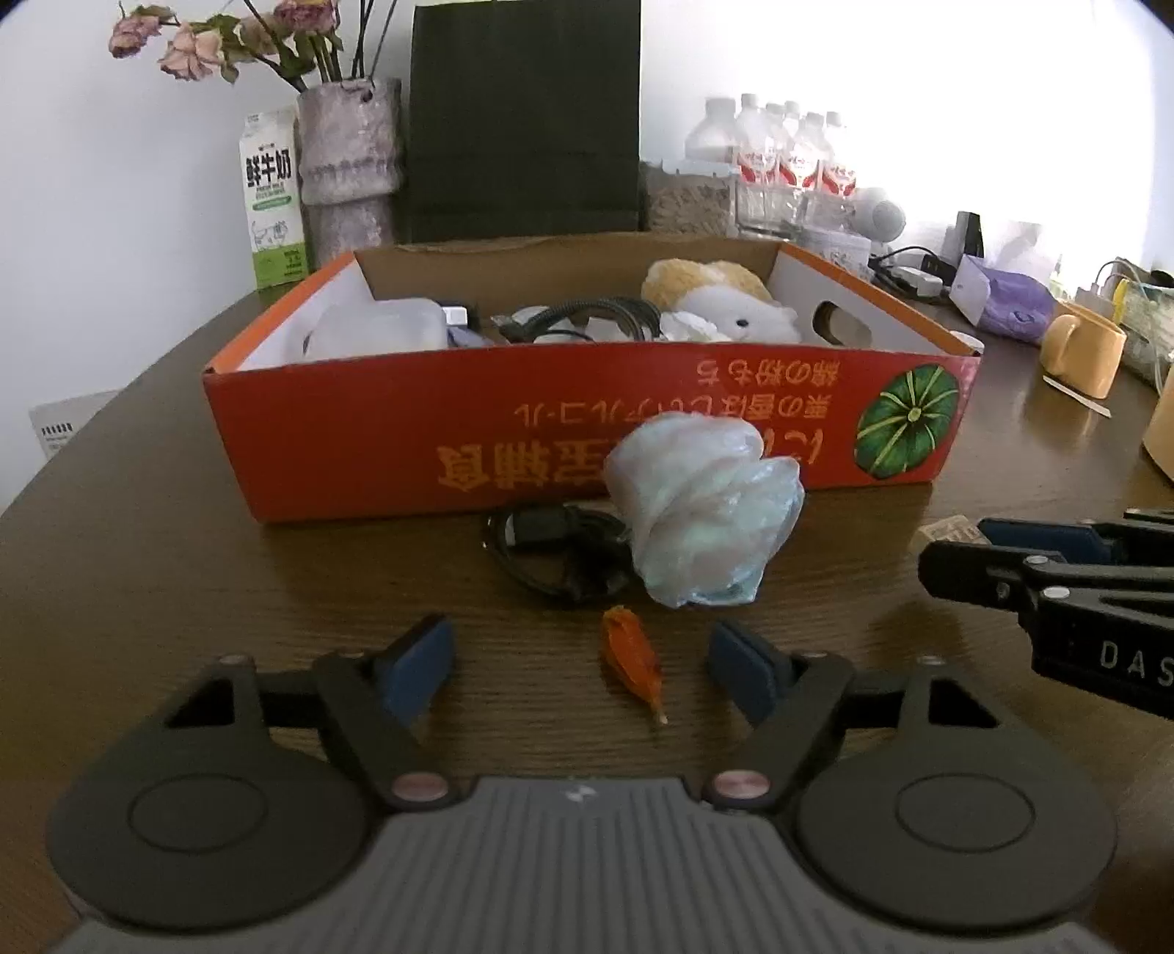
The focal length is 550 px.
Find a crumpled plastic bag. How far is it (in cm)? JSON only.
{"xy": [705, 514], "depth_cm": 15.6}
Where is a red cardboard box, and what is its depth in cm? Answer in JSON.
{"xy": [441, 441], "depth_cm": 19.1}
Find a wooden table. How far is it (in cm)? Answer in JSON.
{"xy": [221, 588], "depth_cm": 17.9}
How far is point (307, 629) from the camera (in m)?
0.168
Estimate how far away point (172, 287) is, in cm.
64.3
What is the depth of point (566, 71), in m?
0.456
